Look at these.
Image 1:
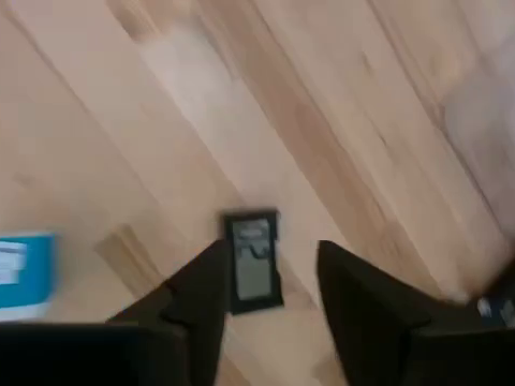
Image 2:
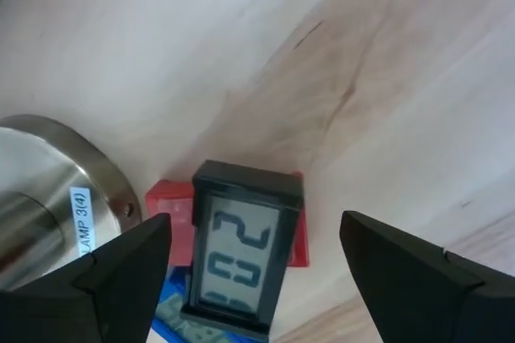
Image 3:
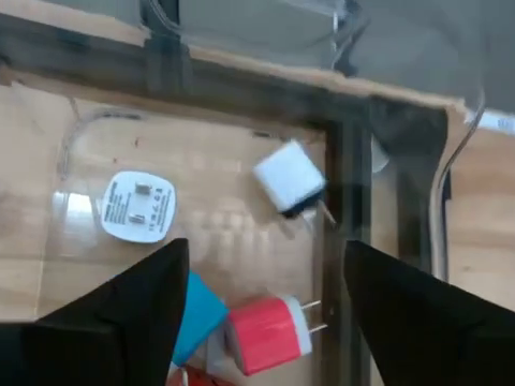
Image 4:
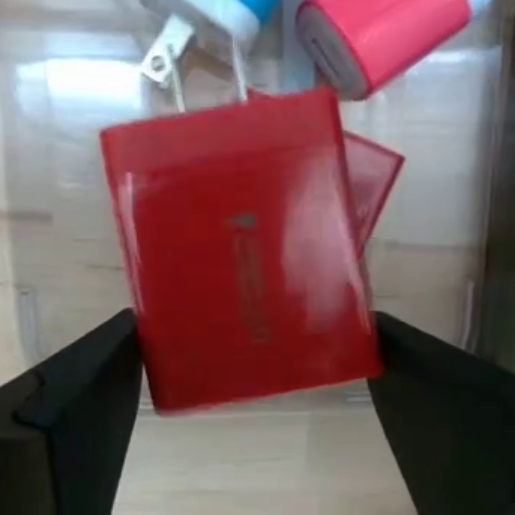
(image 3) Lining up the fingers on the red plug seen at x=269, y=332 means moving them 0.005 m to the right and 0.058 m down.
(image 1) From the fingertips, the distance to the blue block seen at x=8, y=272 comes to 0.120 m.
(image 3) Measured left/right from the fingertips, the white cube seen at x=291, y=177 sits 0.021 m to the right.
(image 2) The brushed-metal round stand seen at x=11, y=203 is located 0.102 m from the end effector's fingertips.
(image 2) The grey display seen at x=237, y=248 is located 0.011 m from the end effector's fingertips.
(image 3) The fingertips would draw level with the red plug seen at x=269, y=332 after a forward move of 0.030 m.
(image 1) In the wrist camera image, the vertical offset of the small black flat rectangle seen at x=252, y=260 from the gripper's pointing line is 0.056 m down.
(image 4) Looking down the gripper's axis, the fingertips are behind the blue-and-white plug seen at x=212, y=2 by 0.016 m.
